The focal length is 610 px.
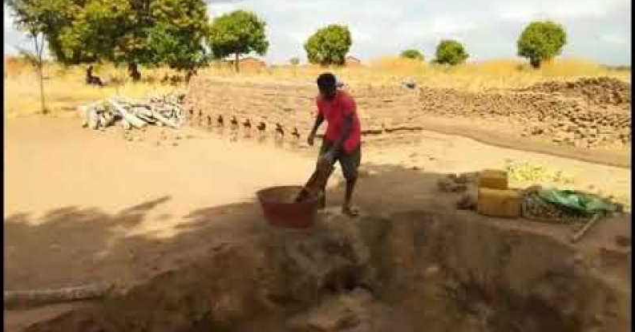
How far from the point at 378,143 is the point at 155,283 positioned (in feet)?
23.2

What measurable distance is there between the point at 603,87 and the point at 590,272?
436 inches

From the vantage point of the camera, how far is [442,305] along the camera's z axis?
6504 millimetres

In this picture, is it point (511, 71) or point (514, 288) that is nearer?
point (514, 288)

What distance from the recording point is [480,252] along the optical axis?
636cm

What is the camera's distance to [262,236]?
237 inches

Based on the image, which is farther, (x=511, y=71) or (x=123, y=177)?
(x=511, y=71)

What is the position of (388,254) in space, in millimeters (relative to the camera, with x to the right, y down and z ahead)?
(777, 970, 6668)

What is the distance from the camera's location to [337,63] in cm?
3925

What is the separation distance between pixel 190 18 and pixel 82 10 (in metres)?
4.26

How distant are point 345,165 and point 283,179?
277cm

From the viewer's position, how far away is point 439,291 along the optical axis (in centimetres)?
650

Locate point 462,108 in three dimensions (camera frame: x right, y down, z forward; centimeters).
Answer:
(441, -175, 1856)

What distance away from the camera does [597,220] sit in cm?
658

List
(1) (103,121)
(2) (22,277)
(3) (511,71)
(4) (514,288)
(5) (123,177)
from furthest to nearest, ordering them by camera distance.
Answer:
(3) (511,71) → (1) (103,121) → (5) (123,177) → (4) (514,288) → (2) (22,277)

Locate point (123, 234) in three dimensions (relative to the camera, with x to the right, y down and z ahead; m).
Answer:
(-1.99, 0.70, 6.24)

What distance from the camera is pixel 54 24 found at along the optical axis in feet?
80.8

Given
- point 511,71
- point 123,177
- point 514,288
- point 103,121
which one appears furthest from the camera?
point 511,71

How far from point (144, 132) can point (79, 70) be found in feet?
90.9

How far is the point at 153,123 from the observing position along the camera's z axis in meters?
14.8

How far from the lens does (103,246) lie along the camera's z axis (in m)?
5.84

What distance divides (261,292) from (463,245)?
2238 millimetres

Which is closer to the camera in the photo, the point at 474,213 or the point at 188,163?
the point at 474,213
